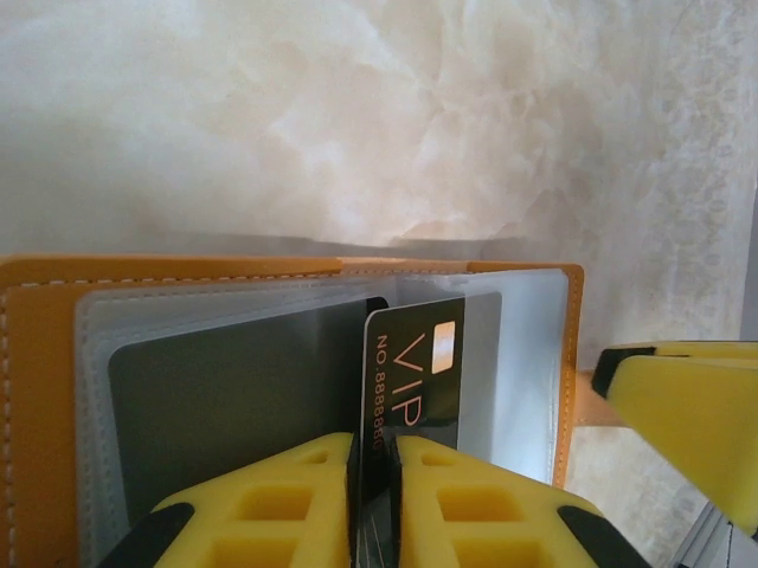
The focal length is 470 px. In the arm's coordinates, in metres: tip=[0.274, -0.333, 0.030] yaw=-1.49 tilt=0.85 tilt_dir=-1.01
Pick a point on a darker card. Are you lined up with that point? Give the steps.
Darker card: at (237, 414)
Going straight down, the gripper lands at: (375, 457)
Offset right in the image ≈ -0.025 m
Offset up in the image ≈ 0.013 m
Image right, in the arm's axes = (cos(yaw), sin(yaw)) = (cos(-1.49), sin(-1.49)) = (0.081, -0.997)
Image up, in the arm's axes = (-sin(yaw), cos(yaw)) = (0.997, 0.081)
Move = offset right * image right + offset up * image up = -0.025 * (0.081, -0.997) + 0.013 * (0.997, 0.081) = (0.011, 0.026) m
Goal = tip + move = (0.274, -0.333) + (0.011, 0.026) = (0.285, -0.307) m
Distance to move = sqrt(0.011^2 + 0.026^2) = 0.028 m
Lined up (within 0.02 m)? 0.028 >= 0.02, so no
